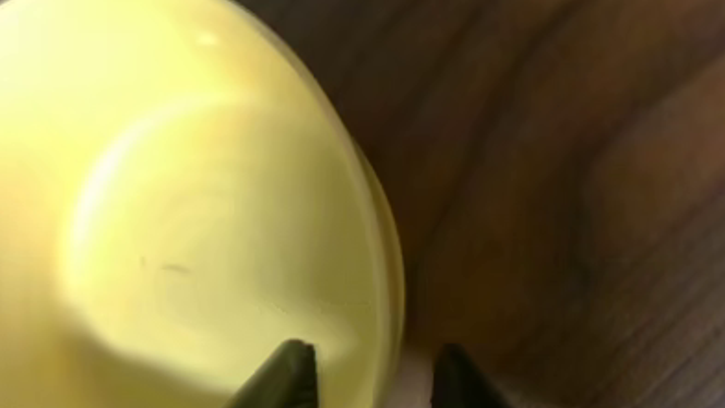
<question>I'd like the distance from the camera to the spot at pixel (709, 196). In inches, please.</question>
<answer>Approx. 4.3 inches</answer>
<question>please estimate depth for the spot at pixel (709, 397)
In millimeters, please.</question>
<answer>Approx. 109 millimeters</answer>
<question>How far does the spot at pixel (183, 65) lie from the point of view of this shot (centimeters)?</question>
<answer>Approx. 13.1 centimeters</answer>
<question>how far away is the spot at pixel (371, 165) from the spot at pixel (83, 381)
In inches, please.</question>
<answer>Approx. 3.3 inches</answer>
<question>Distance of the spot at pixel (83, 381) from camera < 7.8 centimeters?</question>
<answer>No</answer>
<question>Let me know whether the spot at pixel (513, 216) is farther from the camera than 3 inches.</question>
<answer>Yes</answer>
